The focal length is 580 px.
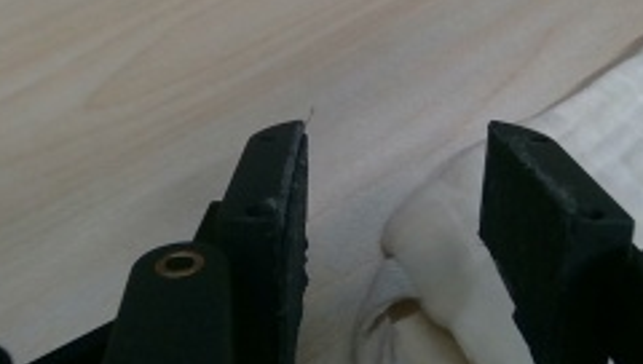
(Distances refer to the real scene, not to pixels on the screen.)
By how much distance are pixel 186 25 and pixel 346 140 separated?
0.053 metres

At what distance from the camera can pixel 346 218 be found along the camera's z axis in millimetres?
127

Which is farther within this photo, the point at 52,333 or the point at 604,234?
the point at 52,333

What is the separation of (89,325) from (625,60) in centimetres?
13.9

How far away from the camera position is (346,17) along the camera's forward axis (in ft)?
0.492

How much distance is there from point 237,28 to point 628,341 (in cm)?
11.5

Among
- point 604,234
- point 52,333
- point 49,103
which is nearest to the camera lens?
point 604,234

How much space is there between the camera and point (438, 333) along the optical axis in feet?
0.385

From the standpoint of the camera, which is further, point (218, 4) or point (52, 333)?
point (218, 4)

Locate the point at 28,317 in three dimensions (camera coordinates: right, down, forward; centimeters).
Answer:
(-5.8, 2.7, 12.0)

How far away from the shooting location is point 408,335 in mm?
117

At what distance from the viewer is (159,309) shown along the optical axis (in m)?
0.064

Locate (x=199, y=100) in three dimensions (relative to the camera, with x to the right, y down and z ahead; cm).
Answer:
(-2.9, -2.0, 14.0)

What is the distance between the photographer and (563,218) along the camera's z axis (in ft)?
0.237

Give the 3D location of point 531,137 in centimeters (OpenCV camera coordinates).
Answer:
(3.4, -0.7, 9.2)

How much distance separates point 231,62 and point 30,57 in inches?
1.98

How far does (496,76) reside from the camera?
0.465ft

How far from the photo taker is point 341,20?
0.491 feet

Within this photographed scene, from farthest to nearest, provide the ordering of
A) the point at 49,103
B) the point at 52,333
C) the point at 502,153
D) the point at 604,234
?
the point at 49,103
the point at 52,333
the point at 502,153
the point at 604,234

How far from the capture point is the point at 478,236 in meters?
0.125

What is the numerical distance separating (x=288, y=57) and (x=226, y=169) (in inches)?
1.32

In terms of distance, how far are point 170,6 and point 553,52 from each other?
0.330ft

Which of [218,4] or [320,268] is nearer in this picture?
[320,268]
